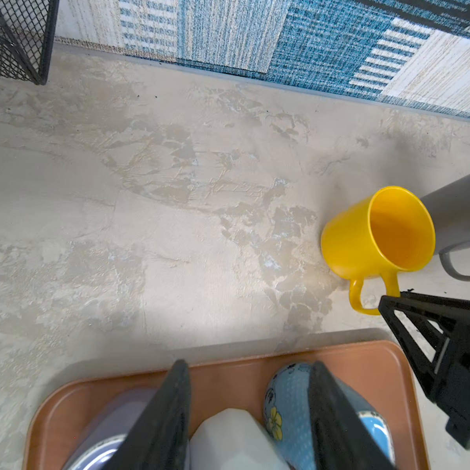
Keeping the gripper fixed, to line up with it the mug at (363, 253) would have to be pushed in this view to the left.
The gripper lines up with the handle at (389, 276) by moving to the right.
